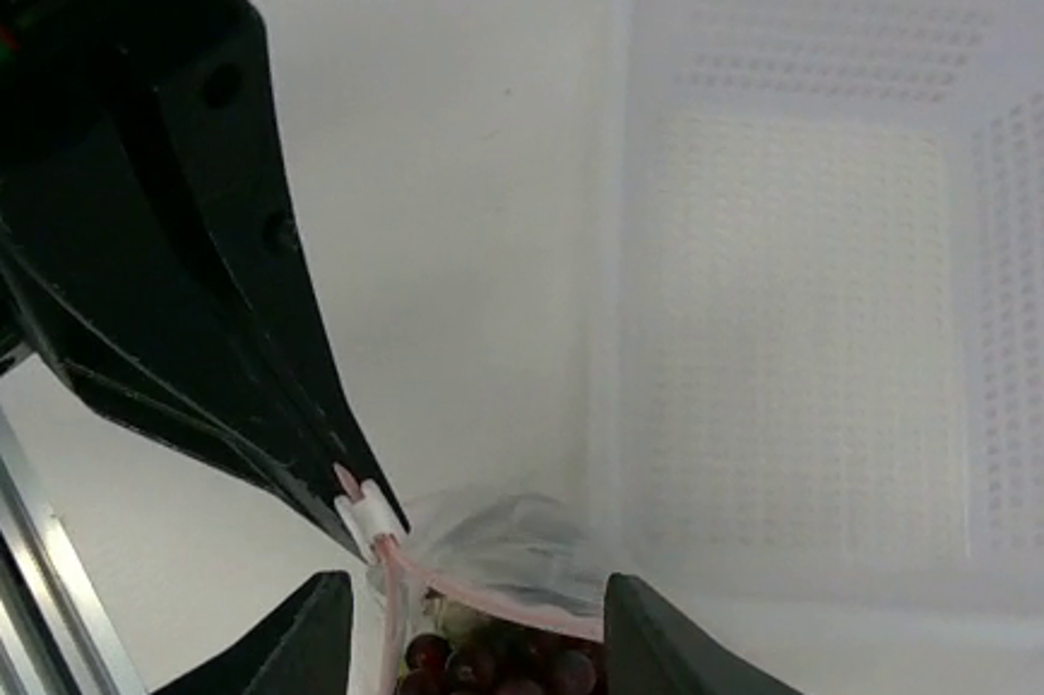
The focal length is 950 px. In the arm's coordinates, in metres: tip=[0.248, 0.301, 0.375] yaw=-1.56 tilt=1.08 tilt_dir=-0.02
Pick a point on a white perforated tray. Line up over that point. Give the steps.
White perforated tray: at (874, 419)
Where the gripper would land: (452, 637)
Offset right in the picture ≈ 0.239 m
Offset up in the picture ≈ 0.122 m
Picture right, in the arm's axes = (cos(yaw), sin(yaw)) = (cos(-1.56), sin(-1.56)) = (0.011, -1.000)
Picture up, in the arm's axes = (-sin(yaw), cos(yaw)) = (1.000, 0.011)
Move = offset right × picture right + offset up × picture up = 0.239 × (0.011, -1.000) + 0.122 × (1.000, 0.011) = (0.125, -0.238) m
Goal = tip + move = (0.248, 0.301) + (0.125, -0.238) = (0.373, 0.063) m
Length of the move = √(0.125² + (-0.238)²) = 0.269 m
Lined up to begin with (within 0.02 m)? 0.269 ≥ 0.02, so no
